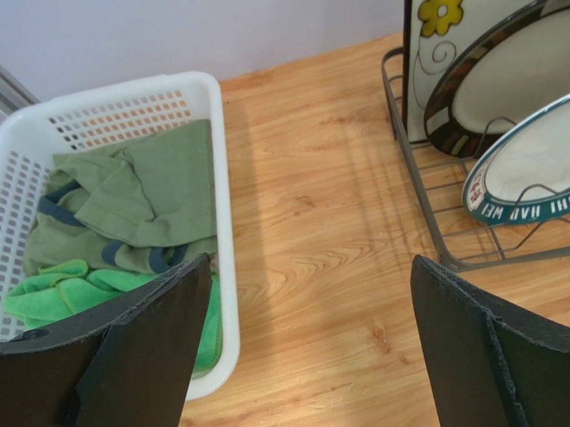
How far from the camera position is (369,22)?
0.553 metres

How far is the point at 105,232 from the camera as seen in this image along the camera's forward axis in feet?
1.430

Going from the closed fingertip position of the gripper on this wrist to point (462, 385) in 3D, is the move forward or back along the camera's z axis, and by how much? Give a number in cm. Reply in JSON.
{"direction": "back", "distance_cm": 5.6}

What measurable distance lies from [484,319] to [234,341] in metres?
0.255

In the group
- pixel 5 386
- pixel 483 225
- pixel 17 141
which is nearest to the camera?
pixel 5 386

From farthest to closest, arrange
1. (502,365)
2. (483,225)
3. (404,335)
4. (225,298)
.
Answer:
(483,225), (404,335), (225,298), (502,365)

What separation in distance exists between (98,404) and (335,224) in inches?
15.50

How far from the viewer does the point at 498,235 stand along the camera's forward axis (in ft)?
1.356

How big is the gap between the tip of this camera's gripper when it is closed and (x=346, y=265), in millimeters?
290

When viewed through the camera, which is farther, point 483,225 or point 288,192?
point 288,192

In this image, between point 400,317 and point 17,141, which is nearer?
point 400,317

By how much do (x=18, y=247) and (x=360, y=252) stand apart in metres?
0.378

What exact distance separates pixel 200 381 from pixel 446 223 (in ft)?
1.001

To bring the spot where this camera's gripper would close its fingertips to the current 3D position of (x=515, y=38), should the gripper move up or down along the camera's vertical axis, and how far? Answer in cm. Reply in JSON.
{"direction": "up", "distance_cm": 17.3}

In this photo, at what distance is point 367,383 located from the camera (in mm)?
373

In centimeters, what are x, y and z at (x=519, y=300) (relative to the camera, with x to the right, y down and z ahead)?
(24.3, 9.1, 38.0)

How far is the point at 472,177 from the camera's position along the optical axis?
0.319 meters

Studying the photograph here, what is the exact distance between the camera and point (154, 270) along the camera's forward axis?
0.403 meters

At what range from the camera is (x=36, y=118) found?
1.560 ft

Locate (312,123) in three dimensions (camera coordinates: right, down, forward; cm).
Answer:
(3.8, -12.3, 52.7)

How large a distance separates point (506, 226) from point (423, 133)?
0.468ft

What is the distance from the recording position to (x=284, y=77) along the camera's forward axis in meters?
0.572

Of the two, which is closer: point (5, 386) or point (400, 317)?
point (5, 386)

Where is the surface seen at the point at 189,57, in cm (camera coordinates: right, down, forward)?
(-13.2, -21.7, 54.8)

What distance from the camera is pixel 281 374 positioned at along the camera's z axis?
0.392m

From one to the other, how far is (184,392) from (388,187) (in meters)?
0.387

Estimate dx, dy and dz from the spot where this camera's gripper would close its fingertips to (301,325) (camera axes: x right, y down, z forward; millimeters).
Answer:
(9, 100, 261)
